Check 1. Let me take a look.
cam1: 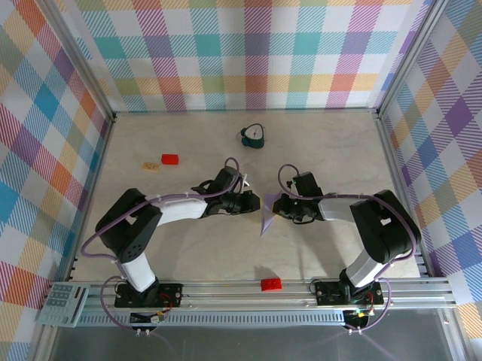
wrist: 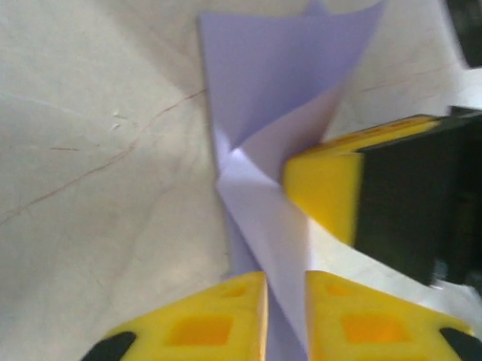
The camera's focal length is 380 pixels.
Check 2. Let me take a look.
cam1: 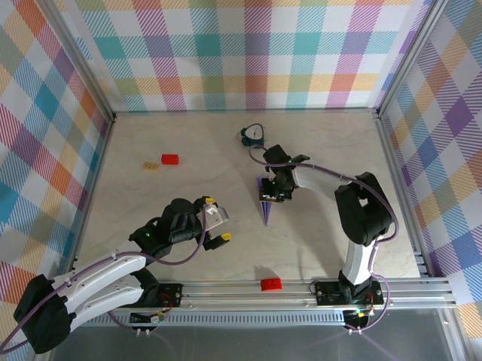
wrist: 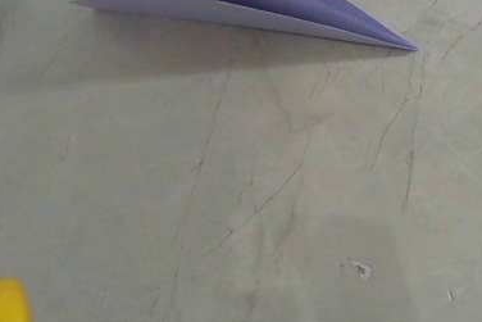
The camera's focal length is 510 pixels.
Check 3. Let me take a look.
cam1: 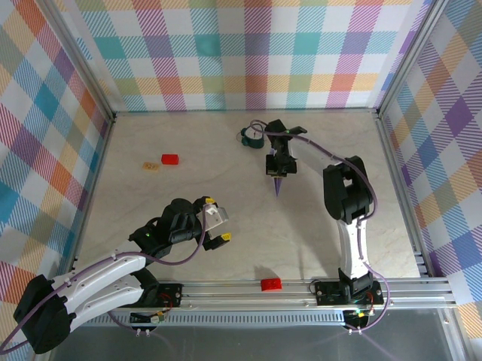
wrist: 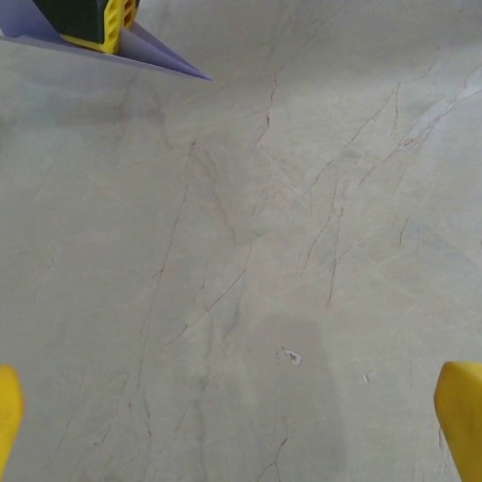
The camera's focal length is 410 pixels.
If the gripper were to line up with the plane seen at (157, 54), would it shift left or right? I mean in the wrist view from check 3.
The plane seen at (157, 54)? left.
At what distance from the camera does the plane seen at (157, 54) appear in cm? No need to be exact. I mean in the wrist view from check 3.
Looks like 30 cm.
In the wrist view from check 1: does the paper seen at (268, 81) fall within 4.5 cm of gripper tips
Nope
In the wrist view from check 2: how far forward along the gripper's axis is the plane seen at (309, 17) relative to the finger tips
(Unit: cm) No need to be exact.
About 19 cm, forward only.
